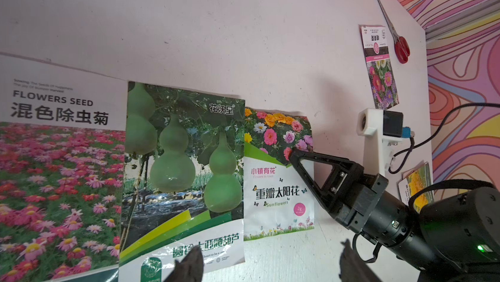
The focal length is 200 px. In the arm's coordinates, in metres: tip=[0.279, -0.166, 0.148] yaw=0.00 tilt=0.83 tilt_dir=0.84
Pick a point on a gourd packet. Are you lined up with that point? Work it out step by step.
Gourd packet: pixel (181, 182)
Spot straight below the gripper: (192, 211)
Gap right in the picture: about -0.012 m
Gap up in the picture: about 0.028 m
Picture right, in the arm's axes = (cos(yaw), sin(yaw)) = (cos(0.00), sin(0.00)) = (1.000, 0.000)
Picture up, in the arm's axes = (-sin(yaw), cos(yaw)) = (0.000, 1.000)
Move = gap right * picture right + gap up * picture up = -0.012 * (1.000, 0.000) + 0.028 * (0.000, 1.000) = (-0.012, 0.028) m
New position = tip + move = (0.279, -0.166) + (-0.012, 0.028) = (0.267, -0.138) m
Distance to move = sqrt((-0.012)^2 + 0.028^2) = 0.030 m
Lined up (within 0.02 m)? 0.030 >= 0.02, so no
